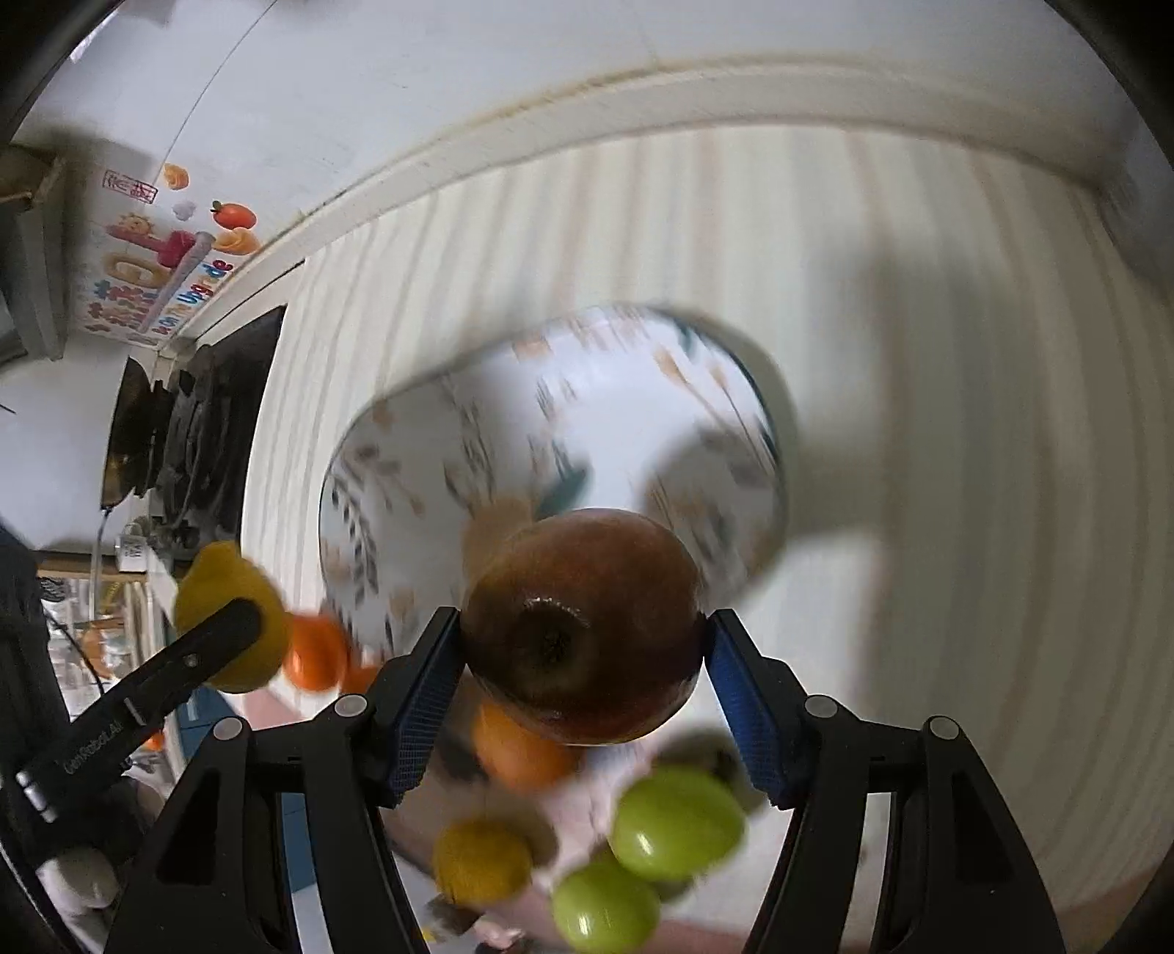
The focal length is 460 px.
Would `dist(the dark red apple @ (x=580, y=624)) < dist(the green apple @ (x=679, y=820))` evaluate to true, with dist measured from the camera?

yes

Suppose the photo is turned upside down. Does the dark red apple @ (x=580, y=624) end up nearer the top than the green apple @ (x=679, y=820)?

no

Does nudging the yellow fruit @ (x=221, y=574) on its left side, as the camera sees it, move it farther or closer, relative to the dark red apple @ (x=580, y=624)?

closer

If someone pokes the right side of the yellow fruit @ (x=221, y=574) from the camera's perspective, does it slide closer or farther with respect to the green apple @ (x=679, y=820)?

farther

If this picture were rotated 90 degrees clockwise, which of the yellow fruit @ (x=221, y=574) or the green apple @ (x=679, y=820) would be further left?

the green apple

